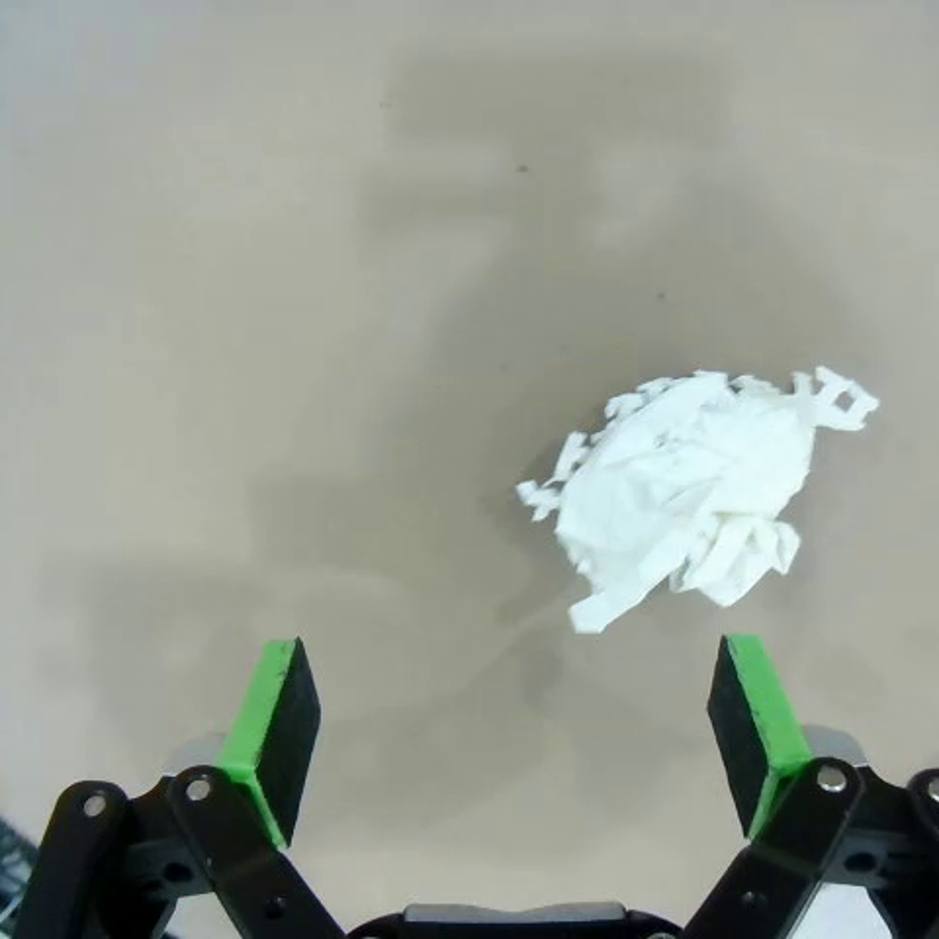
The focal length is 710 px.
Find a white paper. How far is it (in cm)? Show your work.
Position in the image: (677, 490)
Endpoints: (563, 546), (866, 418)
Span in the image = √((866 − 563)² + (546 − 418)²) = 329 px
True span ≈ 8.1 cm
Distance from the camera = focal length × true span / span in the image = 710 × 8.1 / 329 = 17.5 cm
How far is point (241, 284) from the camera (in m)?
0.162
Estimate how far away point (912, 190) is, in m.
0.159
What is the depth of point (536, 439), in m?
0.182
